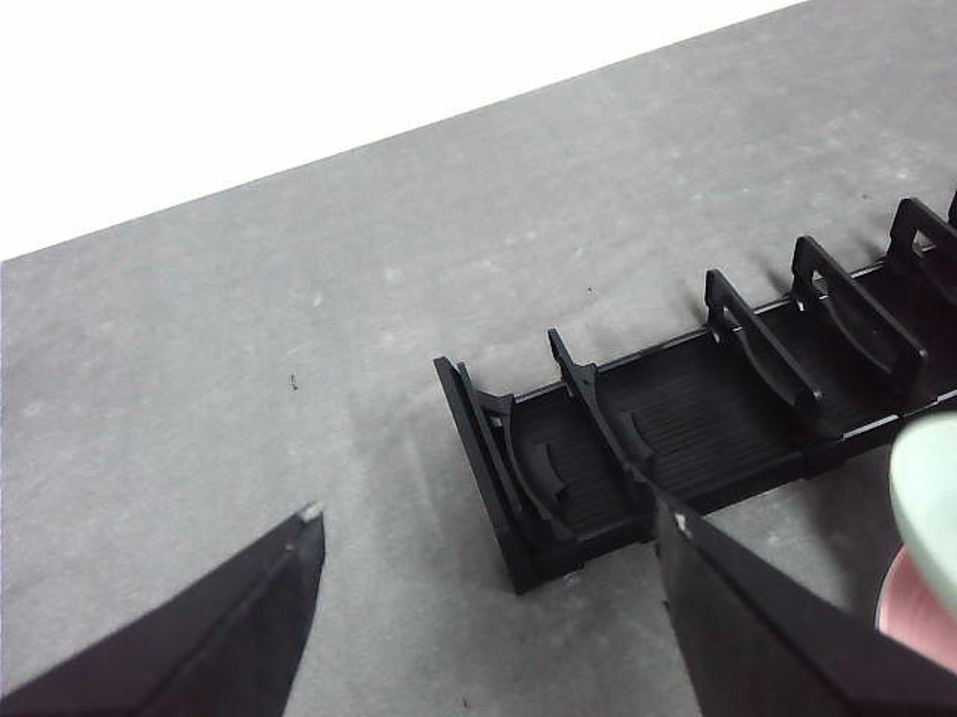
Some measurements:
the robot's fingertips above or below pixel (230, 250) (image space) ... below
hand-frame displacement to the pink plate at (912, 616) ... 21 cm right, 16 cm down, 16 cm forward
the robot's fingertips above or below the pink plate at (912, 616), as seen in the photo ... above
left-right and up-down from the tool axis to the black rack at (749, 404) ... 16 cm right, 11 cm down
